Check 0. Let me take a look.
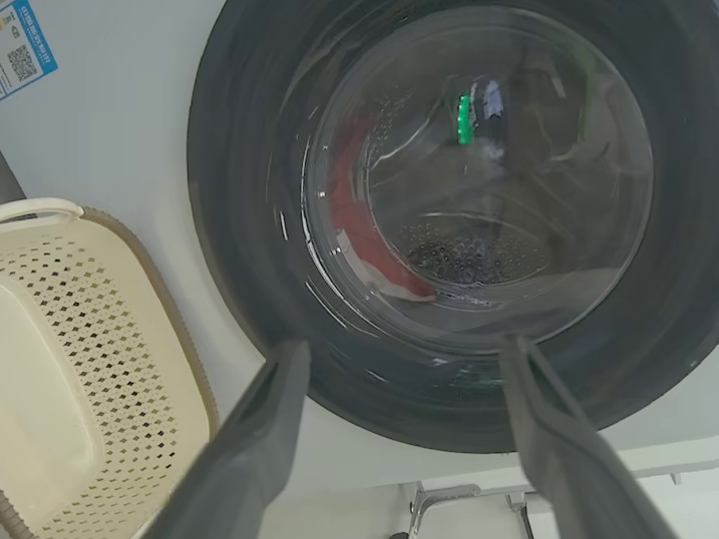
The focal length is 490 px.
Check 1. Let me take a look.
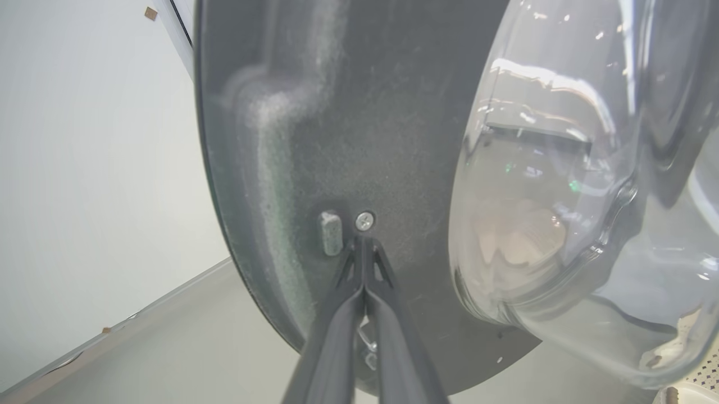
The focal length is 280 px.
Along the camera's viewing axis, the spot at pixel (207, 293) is 0.671 metres out.
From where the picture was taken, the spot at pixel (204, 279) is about 0.697 metres away.
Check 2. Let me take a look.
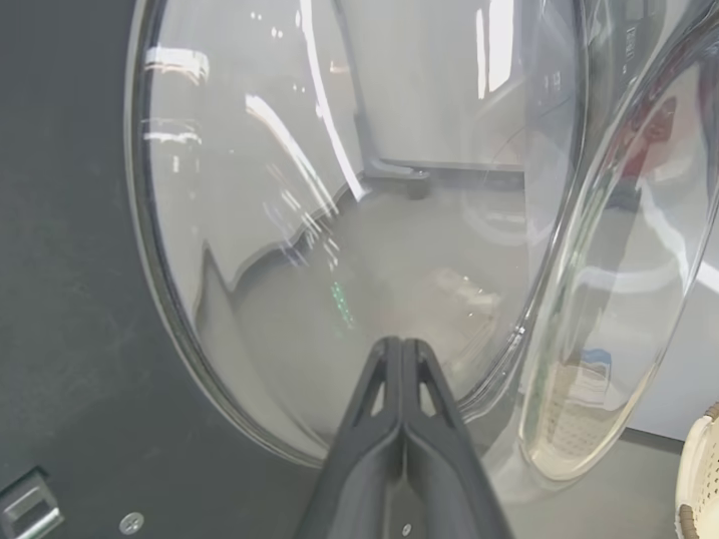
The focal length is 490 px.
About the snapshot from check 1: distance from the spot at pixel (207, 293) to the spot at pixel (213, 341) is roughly 0.137 metres
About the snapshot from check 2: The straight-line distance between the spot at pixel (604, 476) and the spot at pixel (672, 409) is 0.117 metres.
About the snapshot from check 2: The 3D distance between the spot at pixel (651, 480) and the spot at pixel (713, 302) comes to 0.246 metres.
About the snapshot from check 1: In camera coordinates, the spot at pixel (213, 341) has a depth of 0.576 metres.
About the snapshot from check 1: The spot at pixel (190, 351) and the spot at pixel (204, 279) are 0.186 metres apart.
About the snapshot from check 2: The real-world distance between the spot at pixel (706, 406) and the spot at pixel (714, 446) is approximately 0.075 metres.
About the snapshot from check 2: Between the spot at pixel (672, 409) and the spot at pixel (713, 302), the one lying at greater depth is the spot at pixel (672, 409).
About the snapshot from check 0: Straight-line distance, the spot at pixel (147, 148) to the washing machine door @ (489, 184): 0.314 metres.
